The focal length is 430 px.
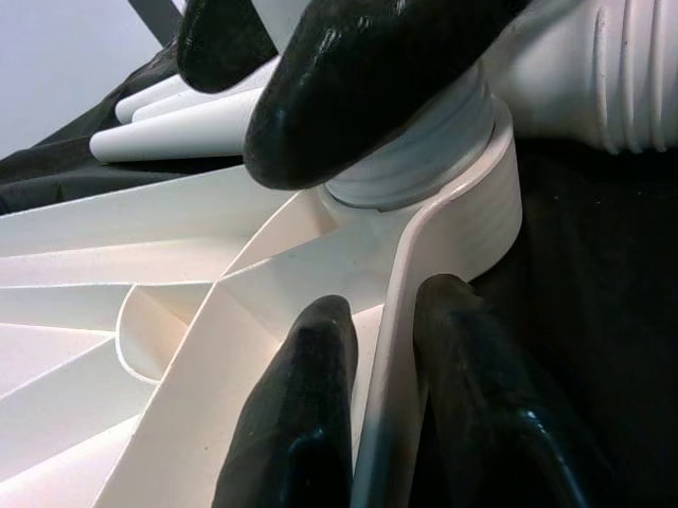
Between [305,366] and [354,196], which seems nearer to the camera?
[305,366]

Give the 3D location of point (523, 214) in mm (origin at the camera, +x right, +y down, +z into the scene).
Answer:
(60, -13, 143)

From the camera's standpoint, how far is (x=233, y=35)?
12.9 centimetres

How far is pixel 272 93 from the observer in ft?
0.231

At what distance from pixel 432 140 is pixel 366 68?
0.048 meters

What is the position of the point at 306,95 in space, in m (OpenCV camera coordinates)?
(-0.006, -0.024, 0.067)

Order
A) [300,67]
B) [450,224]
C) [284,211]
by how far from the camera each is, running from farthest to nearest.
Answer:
[284,211] > [450,224] > [300,67]

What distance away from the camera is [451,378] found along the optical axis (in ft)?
0.221

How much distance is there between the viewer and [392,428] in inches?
3.12

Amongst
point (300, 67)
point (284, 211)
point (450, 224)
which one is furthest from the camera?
point (284, 211)

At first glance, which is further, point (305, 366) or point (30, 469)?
point (30, 469)

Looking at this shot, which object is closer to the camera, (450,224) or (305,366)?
(305,366)

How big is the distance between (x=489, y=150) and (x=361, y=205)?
0.039 meters

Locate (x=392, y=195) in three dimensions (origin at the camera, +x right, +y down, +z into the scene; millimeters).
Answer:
(14, -16, 121)

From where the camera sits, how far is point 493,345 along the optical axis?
6.6cm

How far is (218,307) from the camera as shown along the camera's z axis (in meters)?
0.143

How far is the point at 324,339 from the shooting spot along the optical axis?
0.074m

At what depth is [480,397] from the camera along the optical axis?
61 millimetres

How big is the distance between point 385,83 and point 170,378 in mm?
98

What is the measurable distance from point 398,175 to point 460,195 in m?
0.017

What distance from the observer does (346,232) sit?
133 mm

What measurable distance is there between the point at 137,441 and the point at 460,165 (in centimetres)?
10.9
